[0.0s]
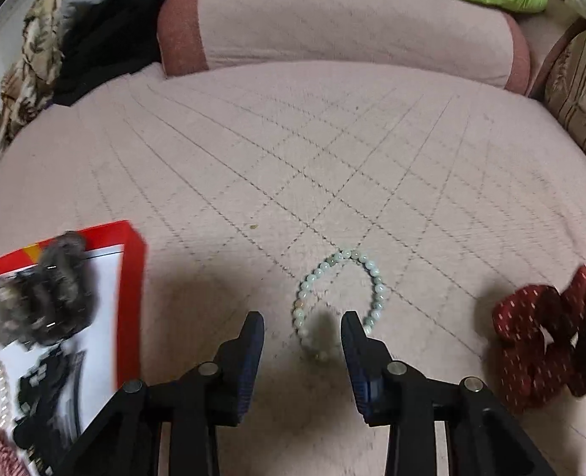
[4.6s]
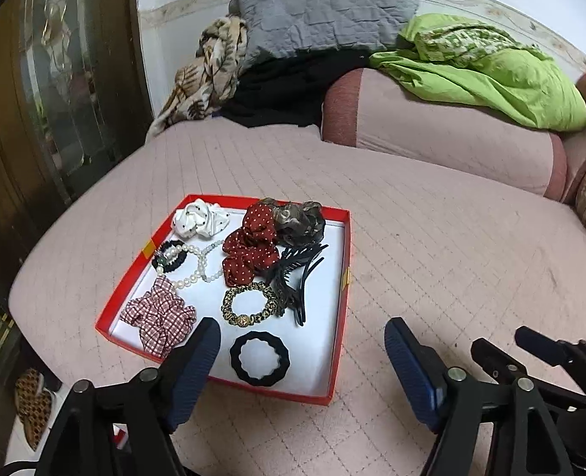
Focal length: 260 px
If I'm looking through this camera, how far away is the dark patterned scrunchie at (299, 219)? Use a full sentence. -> From where the picture was taken, the dark patterned scrunchie at (299, 219) is about 297 mm away.
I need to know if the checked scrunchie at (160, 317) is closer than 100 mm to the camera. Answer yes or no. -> No.
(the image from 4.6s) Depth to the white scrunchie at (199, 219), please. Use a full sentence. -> The white scrunchie at (199, 219) lies at roughly 336 mm from the camera.
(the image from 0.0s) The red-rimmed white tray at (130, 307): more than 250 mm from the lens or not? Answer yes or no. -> No.
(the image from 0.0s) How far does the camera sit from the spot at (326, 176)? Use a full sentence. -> The image puts the spot at (326, 176) at a depth of 197 mm.
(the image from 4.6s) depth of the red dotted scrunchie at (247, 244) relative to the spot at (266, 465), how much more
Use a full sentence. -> The range offset of the red dotted scrunchie at (247, 244) beyond the spot at (266, 465) is 143 mm.
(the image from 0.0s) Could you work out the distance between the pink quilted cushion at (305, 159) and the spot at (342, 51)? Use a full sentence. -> The spot at (342, 51) lies at a distance from the pink quilted cushion at (305, 159) of about 309 mm.
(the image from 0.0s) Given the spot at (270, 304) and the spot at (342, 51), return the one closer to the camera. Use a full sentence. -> Depth-wise, of the spot at (270, 304) and the spot at (342, 51), the nearer is the spot at (270, 304).
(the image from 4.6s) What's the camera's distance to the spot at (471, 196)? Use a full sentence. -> The distance between the lens and the spot at (471, 196) is 465 mm.
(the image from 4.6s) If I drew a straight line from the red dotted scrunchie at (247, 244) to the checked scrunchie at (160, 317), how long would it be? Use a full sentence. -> The actual distance between the red dotted scrunchie at (247, 244) and the checked scrunchie at (160, 317) is close to 132 mm.
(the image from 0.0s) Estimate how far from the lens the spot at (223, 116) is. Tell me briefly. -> The spot at (223, 116) sits 252 mm from the camera.
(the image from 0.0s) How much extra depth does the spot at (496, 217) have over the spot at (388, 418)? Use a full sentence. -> The depth of the spot at (496, 217) exceeds that of the spot at (388, 418) by 114 mm.
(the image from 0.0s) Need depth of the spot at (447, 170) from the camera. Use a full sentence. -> Along the camera's viewing axis, the spot at (447, 170) is 203 mm out.
